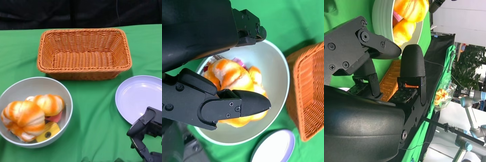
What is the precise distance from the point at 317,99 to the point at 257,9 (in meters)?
0.38

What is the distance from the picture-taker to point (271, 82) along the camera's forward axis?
31.9 centimetres

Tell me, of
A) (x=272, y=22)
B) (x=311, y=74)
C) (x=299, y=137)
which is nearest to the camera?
(x=272, y=22)

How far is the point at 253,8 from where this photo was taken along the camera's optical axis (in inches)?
11.19

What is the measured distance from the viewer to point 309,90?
1.504 ft

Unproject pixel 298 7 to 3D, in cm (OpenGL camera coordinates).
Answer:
(14.1, 18.5, -33.3)

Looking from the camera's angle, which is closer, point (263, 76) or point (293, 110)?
point (263, 76)

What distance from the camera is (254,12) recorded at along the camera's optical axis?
0.29 meters

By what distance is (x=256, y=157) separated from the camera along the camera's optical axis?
0.44 meters

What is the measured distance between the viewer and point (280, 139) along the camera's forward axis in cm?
47.2

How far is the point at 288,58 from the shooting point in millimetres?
356

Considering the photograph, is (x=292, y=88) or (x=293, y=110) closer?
(x=292, y=88)

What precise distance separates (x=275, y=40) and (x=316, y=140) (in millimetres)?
545

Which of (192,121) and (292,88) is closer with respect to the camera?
(192,121)

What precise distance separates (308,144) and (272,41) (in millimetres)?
516

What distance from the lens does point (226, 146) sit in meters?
0.37

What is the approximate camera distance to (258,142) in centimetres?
42.9

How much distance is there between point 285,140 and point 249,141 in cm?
16.6

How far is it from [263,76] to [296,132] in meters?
0.33

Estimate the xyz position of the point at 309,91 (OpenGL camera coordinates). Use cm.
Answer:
(23.4, -3.7, -46.2)

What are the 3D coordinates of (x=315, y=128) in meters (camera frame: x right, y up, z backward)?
(0.237, -0.156, -0.430)

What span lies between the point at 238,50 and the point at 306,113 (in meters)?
0.35

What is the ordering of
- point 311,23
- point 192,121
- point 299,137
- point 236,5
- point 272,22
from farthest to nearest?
point 299,137
point 311,23
point 272,22
point 236,5
point 192,121
